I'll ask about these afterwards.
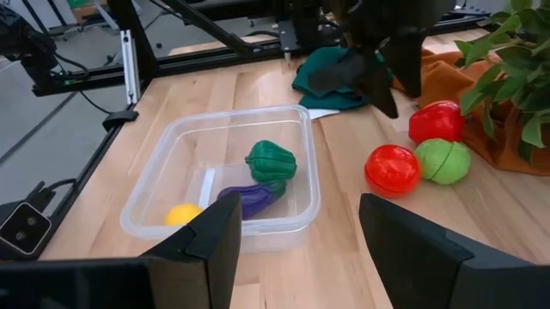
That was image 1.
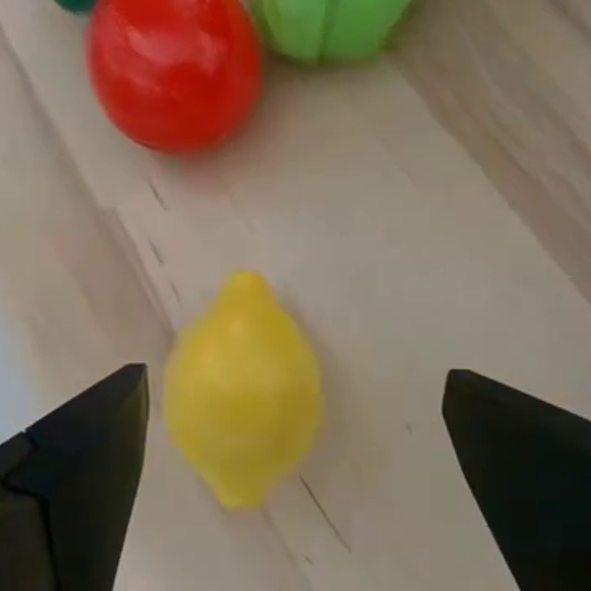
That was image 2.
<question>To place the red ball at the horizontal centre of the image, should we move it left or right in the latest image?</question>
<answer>right</answer>
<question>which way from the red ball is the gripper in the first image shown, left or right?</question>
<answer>left</answer>
